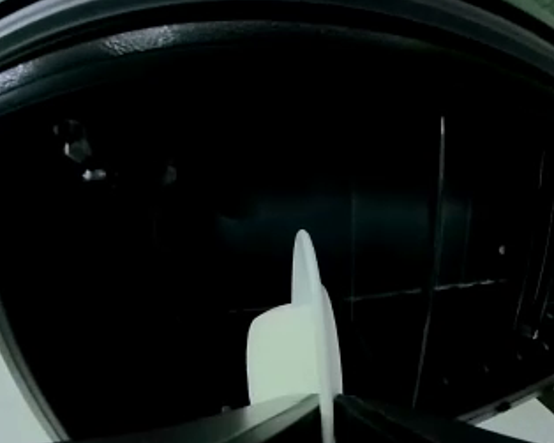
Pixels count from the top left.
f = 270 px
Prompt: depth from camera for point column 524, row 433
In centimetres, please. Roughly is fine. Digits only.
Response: 29

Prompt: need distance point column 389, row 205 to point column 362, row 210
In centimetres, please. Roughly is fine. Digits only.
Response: 5

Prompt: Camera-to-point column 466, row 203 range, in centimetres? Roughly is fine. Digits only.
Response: 45

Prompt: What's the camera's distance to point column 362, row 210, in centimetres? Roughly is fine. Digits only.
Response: 44

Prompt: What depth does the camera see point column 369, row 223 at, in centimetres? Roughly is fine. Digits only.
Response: 45

